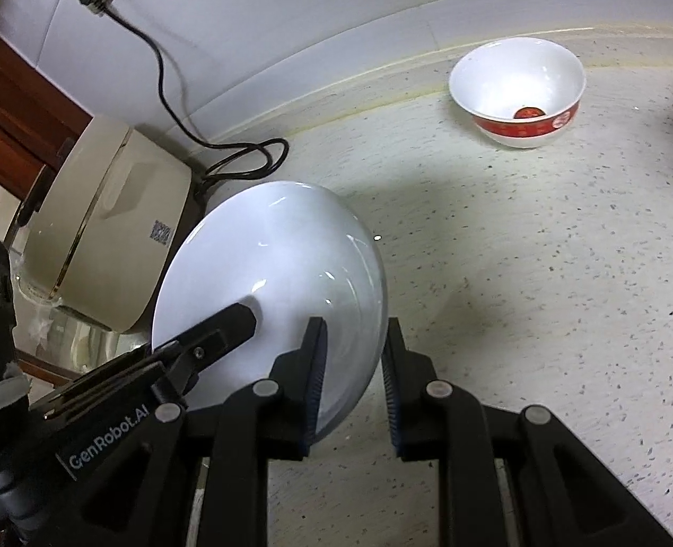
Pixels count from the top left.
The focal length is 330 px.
please estimate depth for the point at (374, 78)
(in millimetres) Digits only.
Answer:
289
please estimate depth for the point at (404, 301)
(in millimetres) Digits only.
Answer:
221
please estimate depth for the point at (178, 33)
(in millimetres) Digits only.
Answer:
259
please estimate depth for the point at (493, 8)
(in millimetres) Digits only.
Answer:
185
please estimate depth for the point at (469, 253)
(in millimetres) Digits only.
Answer:
208
